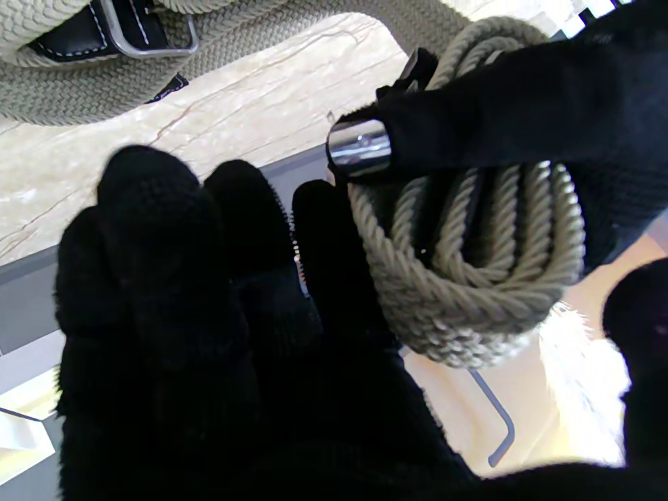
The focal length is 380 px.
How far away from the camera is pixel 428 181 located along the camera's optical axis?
10.9cm

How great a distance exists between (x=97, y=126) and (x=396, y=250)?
0.808 ft

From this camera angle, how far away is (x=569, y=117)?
0.314ft

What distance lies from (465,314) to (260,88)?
0.969 feet

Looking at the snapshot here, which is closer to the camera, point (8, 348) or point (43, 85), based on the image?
point (43, 85)

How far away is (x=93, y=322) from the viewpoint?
83 mm

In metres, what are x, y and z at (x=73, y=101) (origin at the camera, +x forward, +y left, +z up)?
(0.185, 0.137, 0.078)

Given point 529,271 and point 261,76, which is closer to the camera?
point 529,271

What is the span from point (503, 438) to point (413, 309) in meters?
0.474

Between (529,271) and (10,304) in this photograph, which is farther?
(10,304)

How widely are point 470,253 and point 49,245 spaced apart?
413mm

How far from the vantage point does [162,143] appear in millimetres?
313

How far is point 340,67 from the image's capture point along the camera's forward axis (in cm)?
38.0

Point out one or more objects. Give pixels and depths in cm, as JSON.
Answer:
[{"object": "buckle", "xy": [115, 28], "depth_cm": 15.9}]

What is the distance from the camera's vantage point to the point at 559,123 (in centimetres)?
9.6

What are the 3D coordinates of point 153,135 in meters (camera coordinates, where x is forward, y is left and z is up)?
(0.296, 0.148, 0.094)

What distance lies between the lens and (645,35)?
0.102 m

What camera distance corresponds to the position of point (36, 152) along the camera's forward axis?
233 mm
